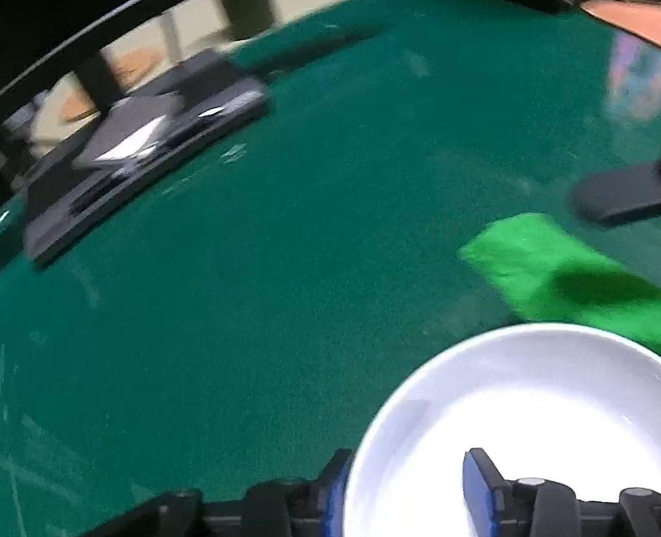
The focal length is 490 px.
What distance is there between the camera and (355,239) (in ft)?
0.870

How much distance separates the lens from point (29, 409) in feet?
0.864

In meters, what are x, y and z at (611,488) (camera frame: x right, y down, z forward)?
(0.086, 0.067, 0.122)

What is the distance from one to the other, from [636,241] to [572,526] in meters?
0.193

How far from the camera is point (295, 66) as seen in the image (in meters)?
0.427

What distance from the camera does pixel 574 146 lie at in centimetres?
27.0

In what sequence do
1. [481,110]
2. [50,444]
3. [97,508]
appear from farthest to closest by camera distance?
[481,110] > [50,444] > [97,508]

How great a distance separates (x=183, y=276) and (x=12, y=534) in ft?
0.625

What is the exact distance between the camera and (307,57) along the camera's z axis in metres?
0.432

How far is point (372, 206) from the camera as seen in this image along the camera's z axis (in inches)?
10.95

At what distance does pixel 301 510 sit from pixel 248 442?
0.115m

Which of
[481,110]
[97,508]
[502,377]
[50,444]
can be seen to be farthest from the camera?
[481,110]

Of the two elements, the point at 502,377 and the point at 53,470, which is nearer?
the point at 502,377

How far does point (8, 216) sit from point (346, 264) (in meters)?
0.407

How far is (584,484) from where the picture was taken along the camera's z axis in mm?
126

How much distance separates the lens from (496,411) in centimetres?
14.4

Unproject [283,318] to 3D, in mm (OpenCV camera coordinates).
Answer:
(-24, 25, 244)

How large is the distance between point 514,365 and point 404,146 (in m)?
0.197

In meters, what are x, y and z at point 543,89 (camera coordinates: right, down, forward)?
(0.147, -0.135, 0.315)

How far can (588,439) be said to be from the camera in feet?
0.431

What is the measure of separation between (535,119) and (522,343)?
0.694 ft

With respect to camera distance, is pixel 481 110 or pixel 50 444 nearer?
pixel 50 444

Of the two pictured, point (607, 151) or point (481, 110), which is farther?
point (481, 110)
